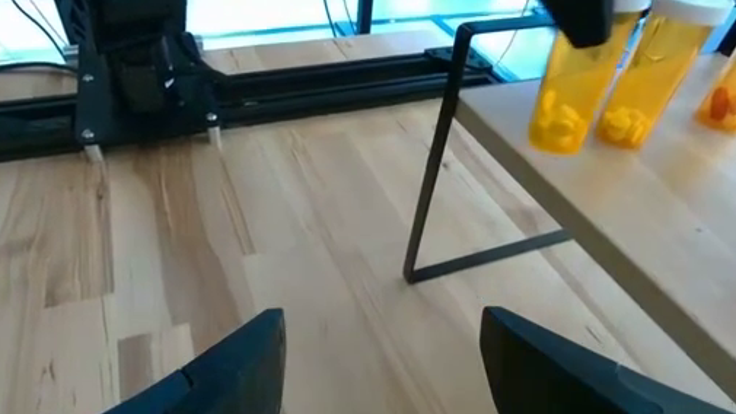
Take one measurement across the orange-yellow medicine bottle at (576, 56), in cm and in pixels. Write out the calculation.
True size ~ 2.5 cm
Edges: (553, 45), (614, 74)
Size in pixels = sqrt((614 - 553)**2 + (74 - 45)**2) = 68 px
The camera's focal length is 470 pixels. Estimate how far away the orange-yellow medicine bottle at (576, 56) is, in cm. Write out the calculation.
Depth = focal length * true size / size in pixels = 470 * 2.5 / 68 = 17.3 cm
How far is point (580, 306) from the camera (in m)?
0.34
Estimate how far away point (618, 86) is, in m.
0.21
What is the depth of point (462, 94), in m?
0.24
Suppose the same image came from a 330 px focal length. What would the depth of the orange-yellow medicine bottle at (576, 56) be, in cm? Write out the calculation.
Depth = focal length * true size / size in pixels = 330 * 2.5 / 68 = 12.1 cm
